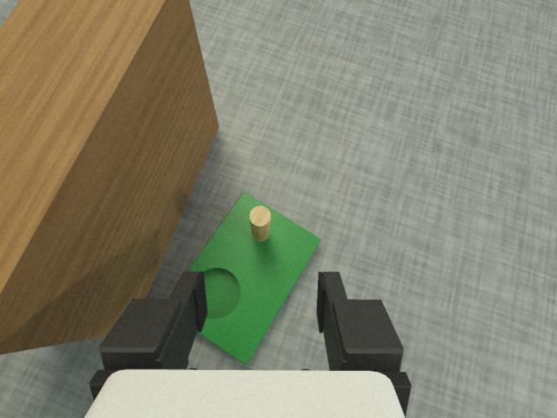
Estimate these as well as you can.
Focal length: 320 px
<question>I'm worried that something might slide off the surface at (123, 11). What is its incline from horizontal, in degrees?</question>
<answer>Approximately 0°.</answer>
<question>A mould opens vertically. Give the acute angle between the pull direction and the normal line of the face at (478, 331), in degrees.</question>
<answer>Approximately 0°.</answer>
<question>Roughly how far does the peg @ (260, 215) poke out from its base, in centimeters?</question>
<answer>Approximately 4.4cm.</answer>
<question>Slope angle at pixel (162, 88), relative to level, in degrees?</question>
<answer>Approximately 90°.</answer>
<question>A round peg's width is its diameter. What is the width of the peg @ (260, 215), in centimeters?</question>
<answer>Approximately 1.2cm.</answer>
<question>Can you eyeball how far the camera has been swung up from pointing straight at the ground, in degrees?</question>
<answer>Approximately 17°.</answer>
